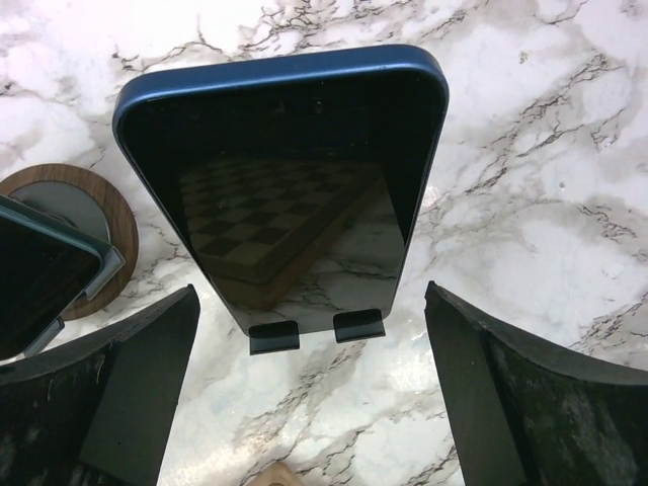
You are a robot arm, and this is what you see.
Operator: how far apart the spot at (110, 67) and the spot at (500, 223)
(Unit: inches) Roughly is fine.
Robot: Looks like 10 inches.
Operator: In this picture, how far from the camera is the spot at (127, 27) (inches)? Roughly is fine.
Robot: It's roughly 9 inches from the lens.
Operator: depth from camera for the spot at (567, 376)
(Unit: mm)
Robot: I'd estimate 65 millimeters.
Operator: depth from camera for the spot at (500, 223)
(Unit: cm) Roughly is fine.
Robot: The camera is 25 centimeters from the spot at (500, 223).
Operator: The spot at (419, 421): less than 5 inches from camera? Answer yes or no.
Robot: No
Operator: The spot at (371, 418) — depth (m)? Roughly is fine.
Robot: Somewhere near 0.25 meters.
